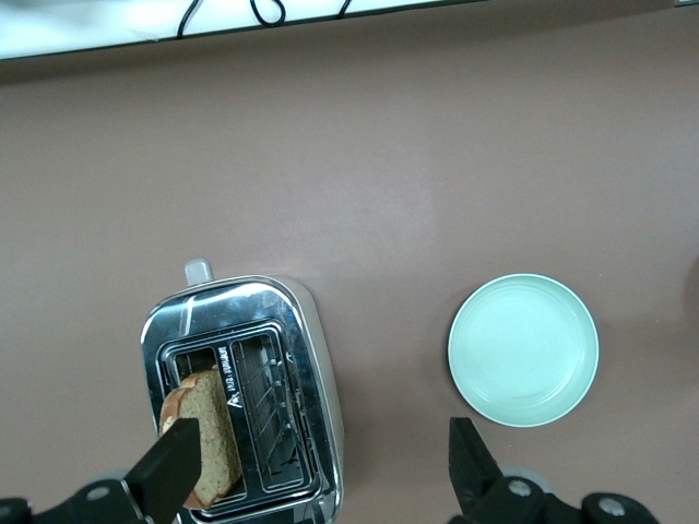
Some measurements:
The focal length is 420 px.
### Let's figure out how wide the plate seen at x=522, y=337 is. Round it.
Best guess: 20 cm.

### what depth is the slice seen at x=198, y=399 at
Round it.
The slice seen at x=198, y=399 sits about 37 cm away.

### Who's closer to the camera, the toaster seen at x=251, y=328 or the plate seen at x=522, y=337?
I'd say the toaster.

